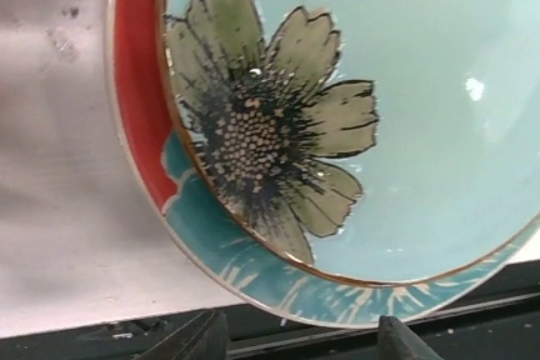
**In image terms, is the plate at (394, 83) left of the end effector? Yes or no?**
No.

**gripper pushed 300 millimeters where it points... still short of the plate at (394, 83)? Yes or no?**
No.

